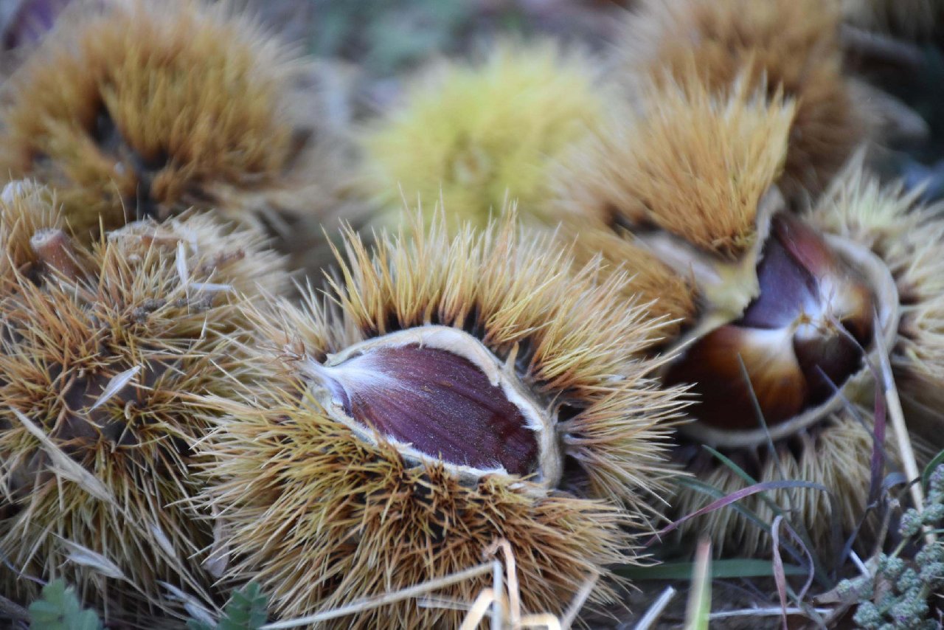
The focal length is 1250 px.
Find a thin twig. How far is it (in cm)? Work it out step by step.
Position in the image: (900, 428)
Edge pixels: (875, 316), (930, 543)
Apparent span = sqrt((930 - 875)^2 + (543 - 316)^2) = 234 px
Physical span: about 3.5 cm
Depth = focal length * physical span / apparent span = 1250 * 3.5 / 234 = 18.7 cm
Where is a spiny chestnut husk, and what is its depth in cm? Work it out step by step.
Position in the image: (744, 299)
Edge pixels: (664, 87), (827, 548)
Apparent span = sqrt((827 - 664)^2 + (548 - 87)^2) = 489 px
Physical span: about 7.6 cm
Depth = focal length * physical span / apparent span = 1250 * 7.6 / 489 = 19.4 cm
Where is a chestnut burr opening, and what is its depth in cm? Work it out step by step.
Position in the image: (440, 401)
Edge pixels: (310, 362), (555, 445)
Apparent span = sqrt((555 - 310)^2 + (445 - 362)^2) = 259 px
Physical span: about 3.6 cm
Depth = focal length * physical span / apparent span = 1250 * 3.6 / 259 = 17.4 cm
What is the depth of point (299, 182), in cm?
22.0
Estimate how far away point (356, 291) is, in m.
0.182
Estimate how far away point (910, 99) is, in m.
0.256
